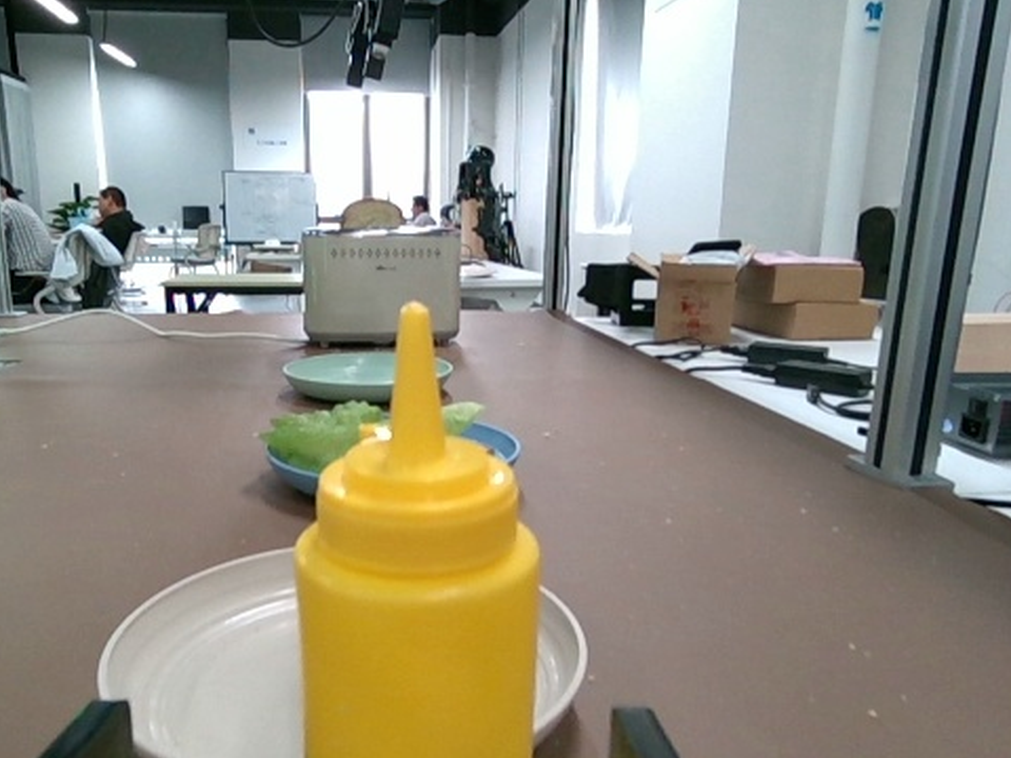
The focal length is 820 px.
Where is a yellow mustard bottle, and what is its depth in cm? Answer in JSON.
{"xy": [415, 559], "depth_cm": 13.8}
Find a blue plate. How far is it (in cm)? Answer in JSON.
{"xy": [293, 481], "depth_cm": 57.5}
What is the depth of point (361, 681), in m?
0.144
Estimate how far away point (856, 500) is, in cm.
59.8
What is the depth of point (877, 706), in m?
0.340
